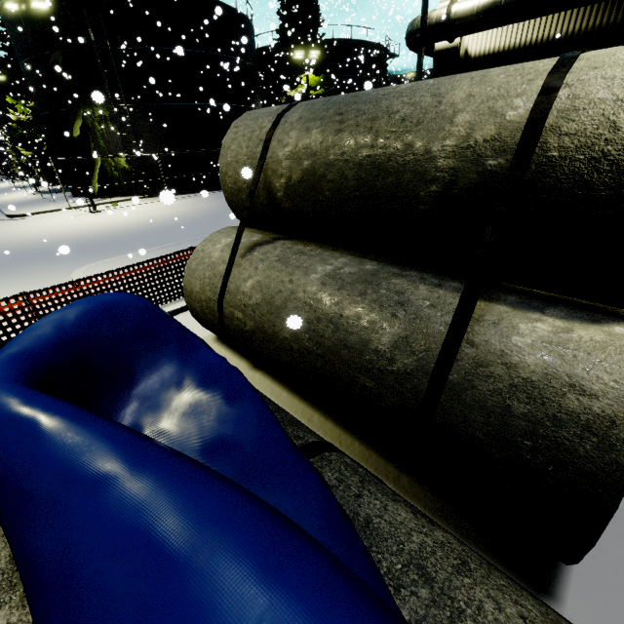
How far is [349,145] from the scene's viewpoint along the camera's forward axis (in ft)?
11.1

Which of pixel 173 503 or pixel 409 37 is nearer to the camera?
pixel 173 503

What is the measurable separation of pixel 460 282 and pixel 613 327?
1.11 meters

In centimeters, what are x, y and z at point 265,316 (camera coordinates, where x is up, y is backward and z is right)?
(-5, -385, -57)

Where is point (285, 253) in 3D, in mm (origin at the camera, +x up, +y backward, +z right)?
(785, -4152, -357)

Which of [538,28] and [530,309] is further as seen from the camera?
[538,28]

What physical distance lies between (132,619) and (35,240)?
18728mm

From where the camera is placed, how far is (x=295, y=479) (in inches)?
48.9

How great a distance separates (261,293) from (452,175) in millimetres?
2425

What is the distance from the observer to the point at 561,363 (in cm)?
212

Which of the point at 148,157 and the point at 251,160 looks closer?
the point at 251,160

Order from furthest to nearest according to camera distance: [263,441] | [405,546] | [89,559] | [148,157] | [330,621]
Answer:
[148,157] → [263,441] → [405,546] → [89,559] → [330,621]

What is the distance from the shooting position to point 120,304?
2016 mm

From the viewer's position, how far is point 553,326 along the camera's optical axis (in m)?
2.30

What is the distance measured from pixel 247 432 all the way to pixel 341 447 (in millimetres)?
2479

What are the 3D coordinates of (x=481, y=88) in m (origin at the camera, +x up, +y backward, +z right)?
(1.91, -2.66, 1.44)

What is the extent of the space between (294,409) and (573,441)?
2996 mm

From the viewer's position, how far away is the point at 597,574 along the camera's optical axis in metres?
2.52

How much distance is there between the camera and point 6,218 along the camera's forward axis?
19391 mm

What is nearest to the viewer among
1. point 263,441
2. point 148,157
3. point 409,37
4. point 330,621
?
point 330,621

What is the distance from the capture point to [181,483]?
2.93ft

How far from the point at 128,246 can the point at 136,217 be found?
6.52 m

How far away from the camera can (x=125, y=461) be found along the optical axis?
0.94 m
